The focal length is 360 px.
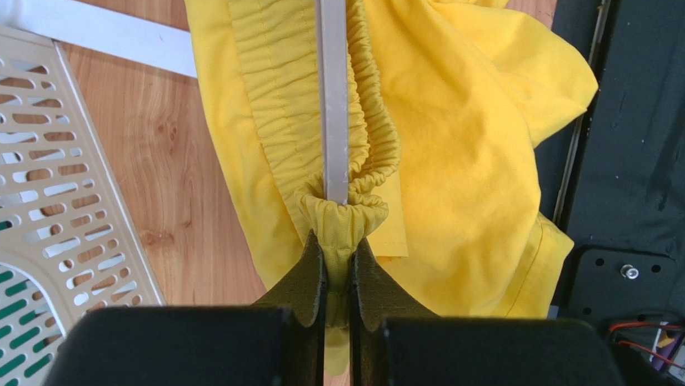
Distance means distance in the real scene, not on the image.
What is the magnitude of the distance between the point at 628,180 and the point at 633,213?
26 millimetres

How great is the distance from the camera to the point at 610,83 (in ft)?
0.818

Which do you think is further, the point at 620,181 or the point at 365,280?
the point at 620,181

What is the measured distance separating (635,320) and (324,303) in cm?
31.0

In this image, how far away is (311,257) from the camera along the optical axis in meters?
0.111

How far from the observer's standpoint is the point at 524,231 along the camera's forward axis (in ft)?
0.711

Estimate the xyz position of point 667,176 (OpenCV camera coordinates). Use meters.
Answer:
(0.232, -0.012, 0.254)

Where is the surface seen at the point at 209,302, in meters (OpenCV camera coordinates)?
(-0.114, 0.094, 0.308)

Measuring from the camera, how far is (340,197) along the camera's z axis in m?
0.112

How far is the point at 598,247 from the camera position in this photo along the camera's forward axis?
0.267m

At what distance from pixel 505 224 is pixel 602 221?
0.354 feet

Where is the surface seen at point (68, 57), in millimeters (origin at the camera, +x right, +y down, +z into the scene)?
(-212, -105, 277)

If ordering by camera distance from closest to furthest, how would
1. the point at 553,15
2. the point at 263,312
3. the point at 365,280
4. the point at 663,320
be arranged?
the point at 263,312, the point at 365,280, the point at 553,15, the point at 663,320

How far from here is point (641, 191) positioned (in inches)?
10.18

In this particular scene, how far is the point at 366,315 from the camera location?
0.231 ft

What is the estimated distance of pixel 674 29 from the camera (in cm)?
23.8

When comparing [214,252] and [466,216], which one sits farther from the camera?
[214,252]

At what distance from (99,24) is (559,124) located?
31.5 cm

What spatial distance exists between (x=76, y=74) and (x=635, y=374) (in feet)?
1.470

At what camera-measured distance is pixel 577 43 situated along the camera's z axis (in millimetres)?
251

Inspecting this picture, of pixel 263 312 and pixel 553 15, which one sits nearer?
pixel 263 312

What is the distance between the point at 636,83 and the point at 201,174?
324 millimetres

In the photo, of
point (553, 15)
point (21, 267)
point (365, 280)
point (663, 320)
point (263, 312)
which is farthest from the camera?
point (663, 320)
